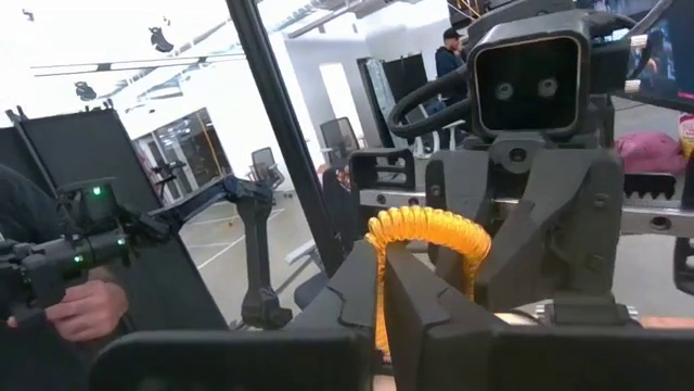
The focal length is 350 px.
dist the spot at <349, 307> to the coil seen at <428, 234>: 4.7 centimetres
proximity winner the coil seen at <428, 234> vs the spot at <438, 319>: the spot at <438, 319>
sensor-to-spot at <349, 307> distance: 6.5 centimetres
the spot at <245, 143> distance from lens: 573.6 centimetres
closer to viewer the spot at <315, 212> vs the spot at <210, 97>: the spot at <315, 212>
the spot at <582, 194> camera depth: 13.5 centimetres
